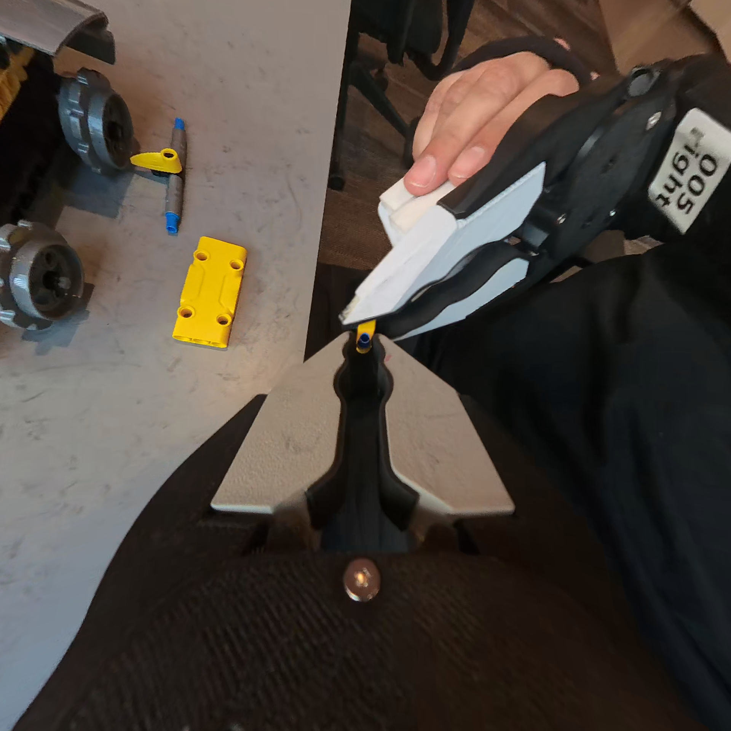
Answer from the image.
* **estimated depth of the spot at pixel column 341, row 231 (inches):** 41.3
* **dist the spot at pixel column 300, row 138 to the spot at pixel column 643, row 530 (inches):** 12.0
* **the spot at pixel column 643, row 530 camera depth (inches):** 6.0
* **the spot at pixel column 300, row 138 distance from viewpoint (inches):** 8.3
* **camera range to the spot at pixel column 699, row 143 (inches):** 4.7
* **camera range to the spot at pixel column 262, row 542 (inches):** 2.4
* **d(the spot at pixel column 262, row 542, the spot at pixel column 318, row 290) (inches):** 11.4
